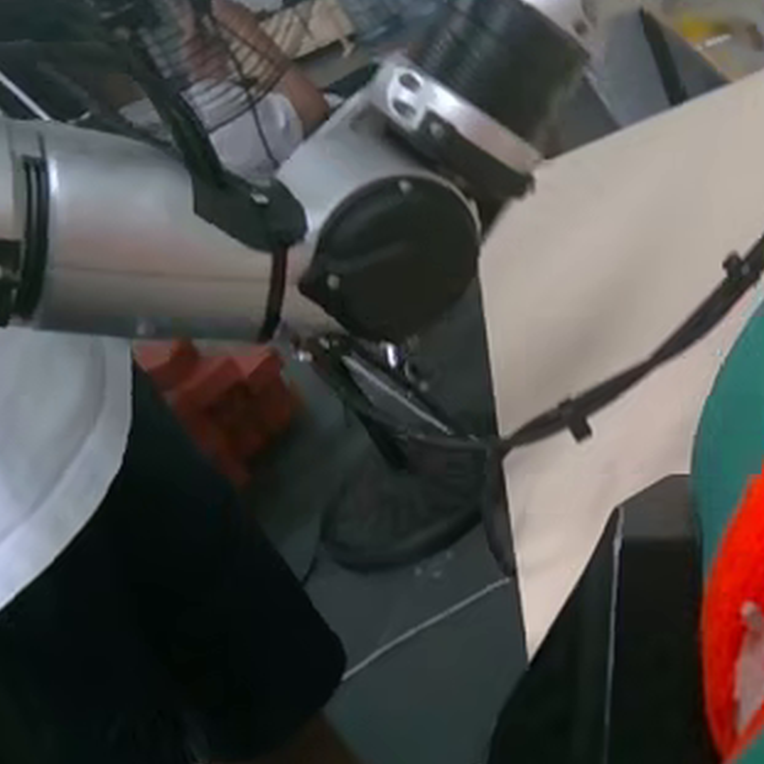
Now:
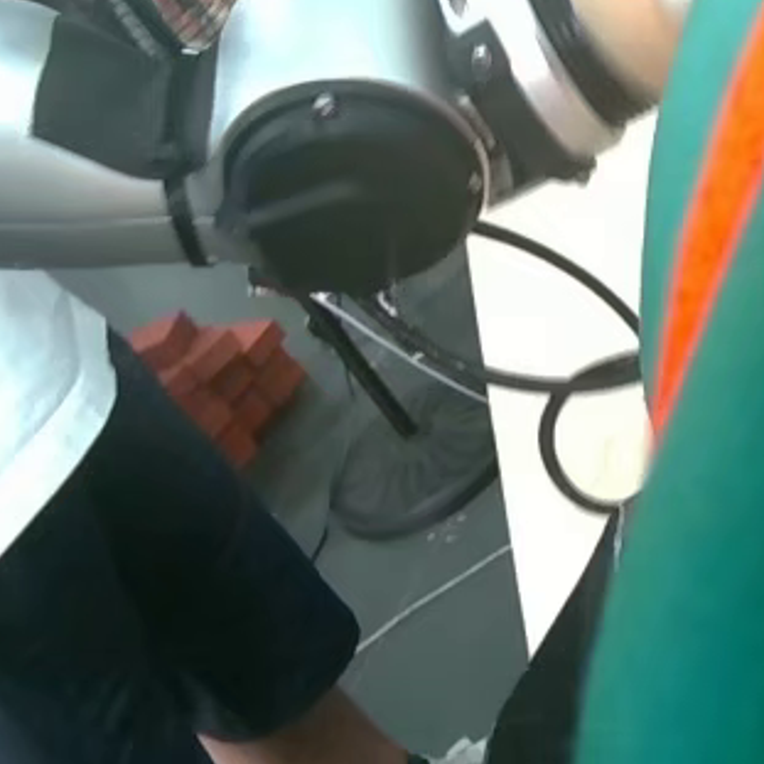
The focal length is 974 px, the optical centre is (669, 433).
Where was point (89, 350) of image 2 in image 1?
[115, 385]
